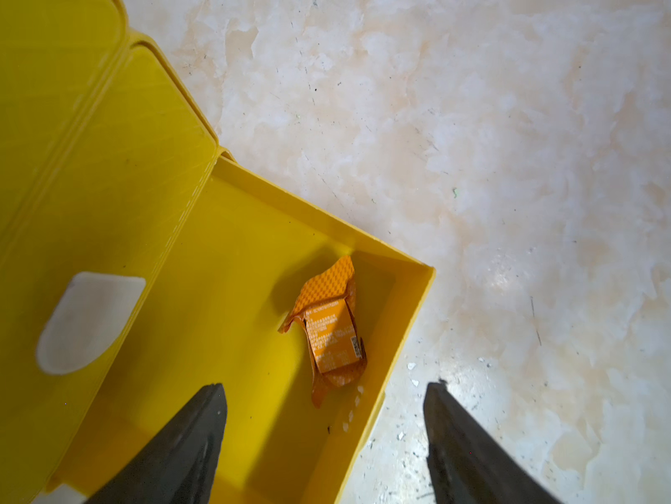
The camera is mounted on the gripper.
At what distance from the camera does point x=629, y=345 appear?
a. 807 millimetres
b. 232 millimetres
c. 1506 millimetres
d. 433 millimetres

b.

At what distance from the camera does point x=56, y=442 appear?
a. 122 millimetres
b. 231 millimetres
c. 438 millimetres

a.

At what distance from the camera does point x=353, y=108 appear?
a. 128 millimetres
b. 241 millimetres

b.

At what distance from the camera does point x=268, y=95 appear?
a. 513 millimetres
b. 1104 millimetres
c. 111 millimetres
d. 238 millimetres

d.

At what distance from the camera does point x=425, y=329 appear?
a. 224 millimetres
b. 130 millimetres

a.

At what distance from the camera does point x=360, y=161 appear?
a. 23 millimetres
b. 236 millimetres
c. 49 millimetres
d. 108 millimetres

b.

